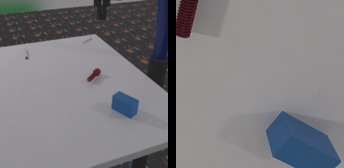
Q: Where along the depth axis is pixel <214, 1>, counting from the camera, in mm? A rough figure will do. Just the number.
A: 341
Q: Guess how far pixel <328, 8> is from the lens. (Unit: mm) A rough figure will do. Just the number.
A: 364
Q: How far does the camera sit from the block at <301, 146>, in mm? A rough figure will do. Just the number.
A: 382
Q: How far apart, point to point, are the block at <301, 146> and pixel <267, 3>, in mm? A rough figure will do. Just the number.
A: 175
Q: pixel <267, 3> vs pixel <263, 127>, which is further away
A: pixel <263, 127>
